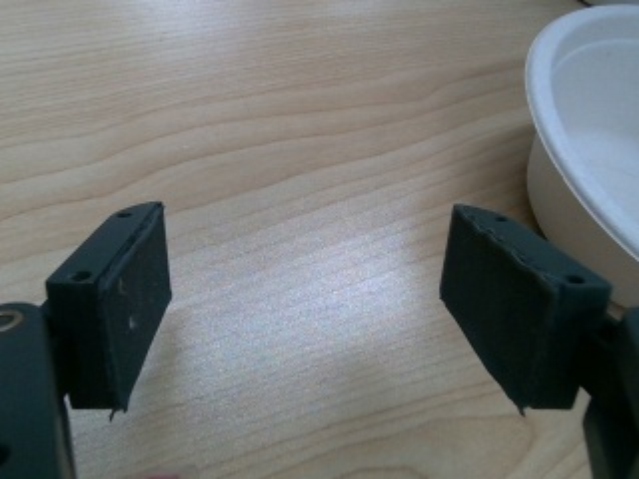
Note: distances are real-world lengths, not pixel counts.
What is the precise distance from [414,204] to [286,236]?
5.0 cm

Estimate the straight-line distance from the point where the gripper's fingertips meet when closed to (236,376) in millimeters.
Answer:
47

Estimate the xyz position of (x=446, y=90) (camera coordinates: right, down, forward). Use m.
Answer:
(0.056, -0.066, 0.197)

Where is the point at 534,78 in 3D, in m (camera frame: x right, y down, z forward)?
(0.063, -0.048, 0.135)

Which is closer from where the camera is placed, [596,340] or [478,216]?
[596,340]

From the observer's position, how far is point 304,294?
0.134m

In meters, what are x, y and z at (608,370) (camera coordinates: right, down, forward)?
(0.044, 0.020, 0.071)

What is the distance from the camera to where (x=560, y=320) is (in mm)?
74

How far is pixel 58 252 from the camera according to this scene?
4.85 inches

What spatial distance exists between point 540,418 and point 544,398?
0.062 metres

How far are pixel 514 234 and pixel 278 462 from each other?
0.078m

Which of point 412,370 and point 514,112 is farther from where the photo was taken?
point 514,112

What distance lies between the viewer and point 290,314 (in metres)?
0.130

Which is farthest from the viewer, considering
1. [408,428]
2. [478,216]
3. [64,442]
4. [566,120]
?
[566,120]

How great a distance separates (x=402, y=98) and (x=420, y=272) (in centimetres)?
8.3

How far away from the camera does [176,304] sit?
0.123 meters

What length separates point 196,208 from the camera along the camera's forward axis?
0.462ft

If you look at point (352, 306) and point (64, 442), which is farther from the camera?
point (352, 306)

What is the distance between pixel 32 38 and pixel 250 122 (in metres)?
0.095

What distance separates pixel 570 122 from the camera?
17.9cm

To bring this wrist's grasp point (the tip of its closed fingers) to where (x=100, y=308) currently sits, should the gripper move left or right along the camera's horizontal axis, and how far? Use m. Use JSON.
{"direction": "left", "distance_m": 0.030}

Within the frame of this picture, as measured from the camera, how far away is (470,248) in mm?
96

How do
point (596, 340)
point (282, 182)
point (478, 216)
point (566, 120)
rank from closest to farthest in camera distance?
point (596, 340) → point (478, 216) → point (282, 182) → point (566, 120)

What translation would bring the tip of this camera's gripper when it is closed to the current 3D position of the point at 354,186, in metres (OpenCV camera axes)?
(0.018, -0.015, 0.052)

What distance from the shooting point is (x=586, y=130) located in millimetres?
185

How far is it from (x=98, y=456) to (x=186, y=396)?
0.025 m

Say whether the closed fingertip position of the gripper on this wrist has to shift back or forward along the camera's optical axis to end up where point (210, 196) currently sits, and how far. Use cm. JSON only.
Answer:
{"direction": "forward", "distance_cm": 3.7}
